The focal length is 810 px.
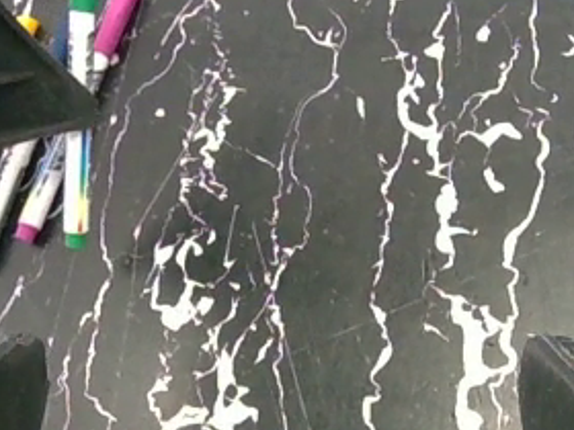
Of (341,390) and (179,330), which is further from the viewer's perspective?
(179,330)

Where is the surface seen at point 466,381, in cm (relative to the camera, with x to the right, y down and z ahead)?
(6.5, 6.0, 28.6)

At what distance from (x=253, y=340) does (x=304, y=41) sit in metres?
0.14

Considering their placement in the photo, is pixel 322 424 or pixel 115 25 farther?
pixel 115 25

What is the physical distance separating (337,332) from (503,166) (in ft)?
0.30

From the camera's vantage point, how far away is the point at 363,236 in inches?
12.76

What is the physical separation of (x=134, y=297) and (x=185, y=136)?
79 mm

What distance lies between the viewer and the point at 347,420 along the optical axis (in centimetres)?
29.8

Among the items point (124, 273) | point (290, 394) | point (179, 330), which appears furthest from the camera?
point (124, 273)

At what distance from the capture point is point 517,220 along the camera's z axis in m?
0.30

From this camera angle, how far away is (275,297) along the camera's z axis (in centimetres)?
33.0

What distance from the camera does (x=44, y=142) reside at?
416 mm

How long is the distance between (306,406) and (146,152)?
15.0 cm

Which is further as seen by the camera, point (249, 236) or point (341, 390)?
point (249, 236)

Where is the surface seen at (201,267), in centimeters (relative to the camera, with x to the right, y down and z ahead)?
(-3.6, 2.3, 34.9)

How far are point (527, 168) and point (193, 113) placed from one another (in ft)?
0.52

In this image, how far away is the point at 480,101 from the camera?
32.6cm

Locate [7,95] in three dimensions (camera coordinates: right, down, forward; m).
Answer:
(-0.102, -0.043, 0.301)

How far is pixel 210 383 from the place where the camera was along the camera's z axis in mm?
327

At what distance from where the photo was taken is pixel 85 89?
329mm

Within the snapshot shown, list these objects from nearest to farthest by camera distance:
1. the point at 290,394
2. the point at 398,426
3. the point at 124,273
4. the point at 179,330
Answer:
the point at 398,426 < the point at 290,394 < the point at 179,330 < the point at 124,273

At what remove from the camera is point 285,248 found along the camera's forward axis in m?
0.34

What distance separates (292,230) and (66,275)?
114mm
